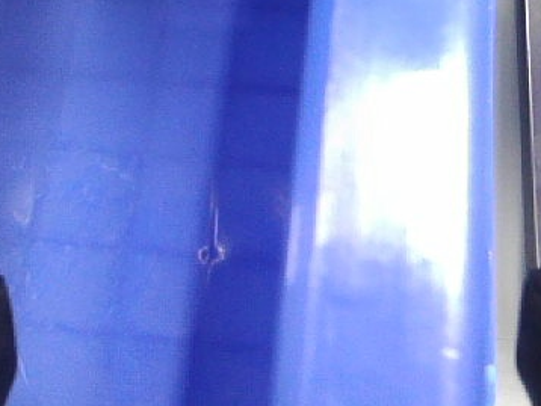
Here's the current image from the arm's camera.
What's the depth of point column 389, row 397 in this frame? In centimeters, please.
In this image, the depth of point column 389, row 397 is roughly 9.8cm.
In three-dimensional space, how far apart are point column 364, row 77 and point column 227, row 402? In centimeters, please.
The distance separating point column 364, row 77 and point column 227, row 402 is roughly 16.5cm.
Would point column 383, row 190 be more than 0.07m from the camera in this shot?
yes
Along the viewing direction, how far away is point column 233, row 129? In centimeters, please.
From where the picture was taken, point column 233, row 129 is about 26.9cm away.
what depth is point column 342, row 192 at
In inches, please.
Point column 342, row 192 sits 4.2in from the camera.
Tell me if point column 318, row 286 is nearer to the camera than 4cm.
no
